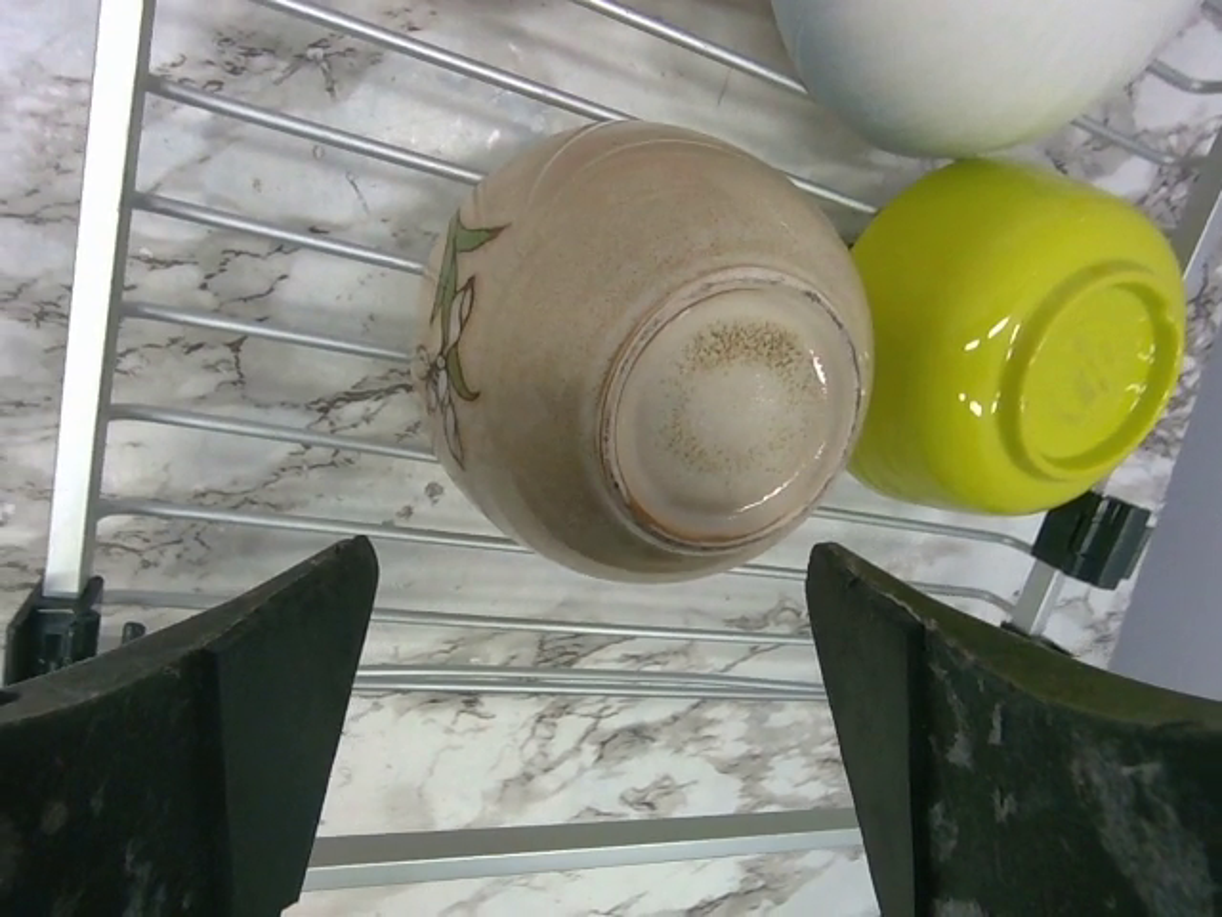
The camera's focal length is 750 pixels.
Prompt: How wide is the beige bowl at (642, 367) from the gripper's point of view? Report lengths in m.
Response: 0.10m

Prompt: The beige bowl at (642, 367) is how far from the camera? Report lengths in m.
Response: 0.14m

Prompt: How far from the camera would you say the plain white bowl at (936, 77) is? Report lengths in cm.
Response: 17cm

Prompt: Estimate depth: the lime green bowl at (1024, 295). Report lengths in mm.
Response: 188mm

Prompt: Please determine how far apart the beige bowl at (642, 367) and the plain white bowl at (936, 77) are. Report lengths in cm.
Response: 11cm

